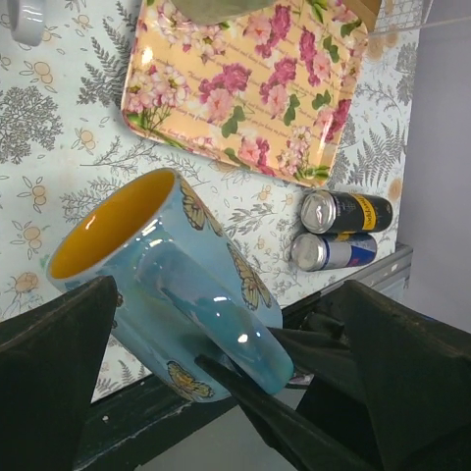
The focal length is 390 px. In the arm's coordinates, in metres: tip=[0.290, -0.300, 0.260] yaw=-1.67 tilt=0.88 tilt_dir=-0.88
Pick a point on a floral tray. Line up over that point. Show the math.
Floral tray: at (238, 88)
Going straight down, the gripper lands at: (223, 283)
Error right in the picture ≈ 0.197 m
Error up in the picture ≈ 0.093 m
Picture right, in the arm's axes = (cos(yaw), sin(yaw)) = (cos(-1.67), sin(-1.67)) = (-0.099, -0.995)
Picture up, in the arm's axes = (-sin(yaw), cos(yaw)) = (0.995, -0.099)
Move = error right × picture right + error up × picture up = 0.197 × (-0.099, -0.995) + 0.093 × (0.995, -0.099) = (0.073, -0.205) m
Target = tip + move = (0.290, -0.300) + (0.073, -0.205) = (0.363, -0.505) m
Length of the move = √(0.073² + (-0.205)²) = 0.218 m
Already lined up (within 0.02 m)? 0.218 ≥ 0.02, so no
